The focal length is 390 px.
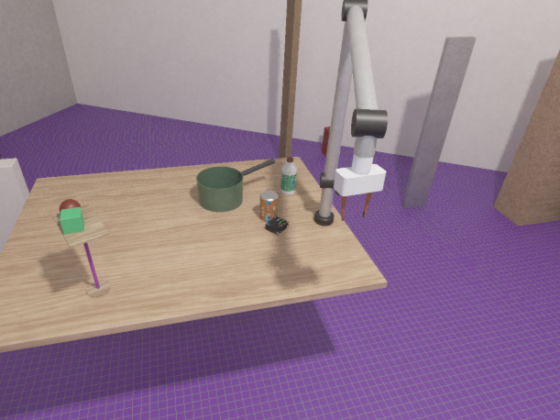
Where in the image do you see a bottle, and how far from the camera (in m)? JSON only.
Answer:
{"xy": [289, 177], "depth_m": 1.736}

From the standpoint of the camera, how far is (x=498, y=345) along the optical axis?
199.6 cm

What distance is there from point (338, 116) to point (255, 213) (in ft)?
1.80

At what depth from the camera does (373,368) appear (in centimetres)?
184.3

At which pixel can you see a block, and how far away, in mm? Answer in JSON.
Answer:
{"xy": [71, 220], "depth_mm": 1032}

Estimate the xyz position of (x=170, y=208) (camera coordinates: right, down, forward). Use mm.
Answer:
(-468, -7, 1640)

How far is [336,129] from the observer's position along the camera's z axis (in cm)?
136.2

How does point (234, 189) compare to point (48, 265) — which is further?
point (234, 189)

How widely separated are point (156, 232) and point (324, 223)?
667mm

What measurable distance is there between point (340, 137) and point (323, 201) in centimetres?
28.0

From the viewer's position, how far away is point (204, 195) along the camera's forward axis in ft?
5.27

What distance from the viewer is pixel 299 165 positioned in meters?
2.03

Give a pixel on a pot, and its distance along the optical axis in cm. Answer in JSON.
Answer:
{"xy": [222, 181], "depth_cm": 177.2}

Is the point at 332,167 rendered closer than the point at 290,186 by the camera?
Yes

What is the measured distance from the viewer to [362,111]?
842 mm

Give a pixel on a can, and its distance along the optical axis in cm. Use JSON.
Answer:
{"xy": [268, 205], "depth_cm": 154.7}

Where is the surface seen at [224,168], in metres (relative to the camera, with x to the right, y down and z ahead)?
(-0.251, -0.188, 1.737)

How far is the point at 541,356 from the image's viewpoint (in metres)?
1.96

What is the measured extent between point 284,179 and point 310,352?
33.42 inches

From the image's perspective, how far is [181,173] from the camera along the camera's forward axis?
1.90 meters
